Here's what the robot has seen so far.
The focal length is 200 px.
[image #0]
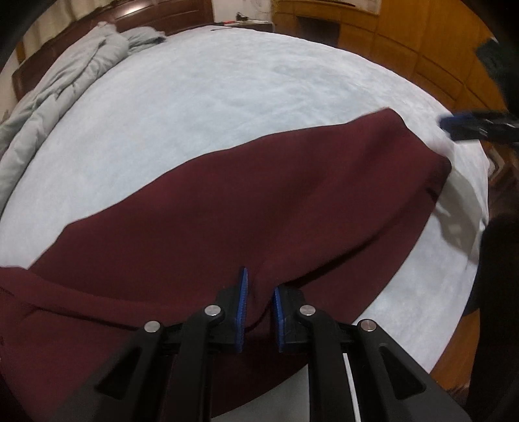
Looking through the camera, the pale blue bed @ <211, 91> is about 28.6 centimetres away.
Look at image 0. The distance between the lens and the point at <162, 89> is 32.5 centimetres.
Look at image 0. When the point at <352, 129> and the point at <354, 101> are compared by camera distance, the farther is the point at <354, 101>.
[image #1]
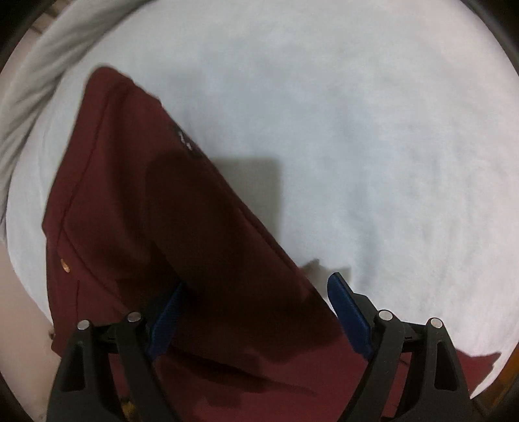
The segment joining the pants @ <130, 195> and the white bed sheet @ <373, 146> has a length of 18.5 centimetres.
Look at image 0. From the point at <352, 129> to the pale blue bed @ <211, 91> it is 25.0 centimetres.
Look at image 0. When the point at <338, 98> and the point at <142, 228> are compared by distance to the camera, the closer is the point at <142, 228>.
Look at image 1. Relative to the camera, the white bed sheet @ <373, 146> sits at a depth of 12.6 centimetres.
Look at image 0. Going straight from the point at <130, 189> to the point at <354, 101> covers 33.0 centimetres.
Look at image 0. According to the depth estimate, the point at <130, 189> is 18.7 centimetres from the camera.
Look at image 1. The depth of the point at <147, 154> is 12.5 centimetres.
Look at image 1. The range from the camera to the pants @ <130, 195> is 12.4 centimetres.
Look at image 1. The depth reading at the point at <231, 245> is 12.9 centimetres.
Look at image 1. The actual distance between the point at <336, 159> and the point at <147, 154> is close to 13.7 centimetres.
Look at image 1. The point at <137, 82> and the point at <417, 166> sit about 26.9 centimetres from each other.
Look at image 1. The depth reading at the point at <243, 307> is 13.2 centimetres.
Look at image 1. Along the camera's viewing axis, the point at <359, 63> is 11.9 centimetres out.
